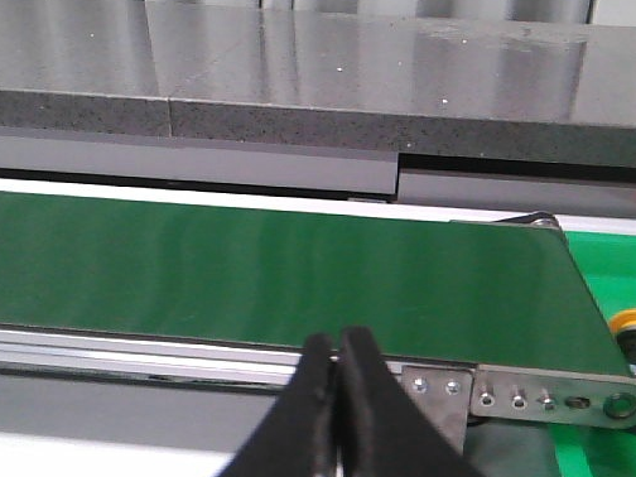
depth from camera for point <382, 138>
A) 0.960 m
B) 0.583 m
B
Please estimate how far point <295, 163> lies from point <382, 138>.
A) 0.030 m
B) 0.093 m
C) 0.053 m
B
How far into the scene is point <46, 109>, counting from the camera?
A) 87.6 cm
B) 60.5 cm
B
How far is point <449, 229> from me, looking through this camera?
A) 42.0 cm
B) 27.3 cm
A
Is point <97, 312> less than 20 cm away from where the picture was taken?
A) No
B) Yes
A
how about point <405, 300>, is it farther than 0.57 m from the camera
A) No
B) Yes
A
